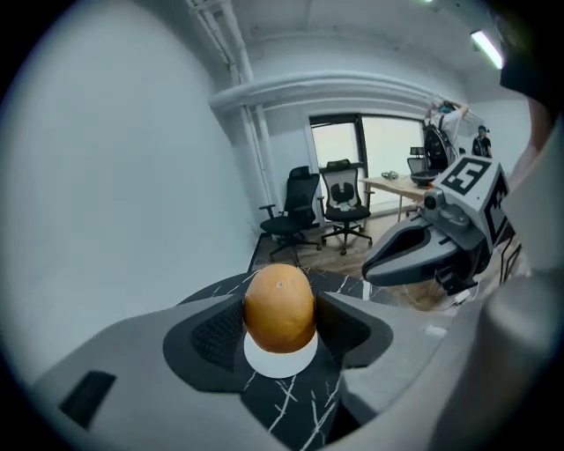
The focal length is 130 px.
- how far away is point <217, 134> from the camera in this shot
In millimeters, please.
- Its depth is about 1281 mm.
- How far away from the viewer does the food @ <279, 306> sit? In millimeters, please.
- Maybe 75 mm.
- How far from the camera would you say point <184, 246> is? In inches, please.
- I'd estimate 26 in.
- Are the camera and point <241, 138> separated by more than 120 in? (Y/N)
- N
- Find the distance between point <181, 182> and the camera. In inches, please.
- 28 in.
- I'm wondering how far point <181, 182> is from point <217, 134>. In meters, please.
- They're about 0.99 m apart.
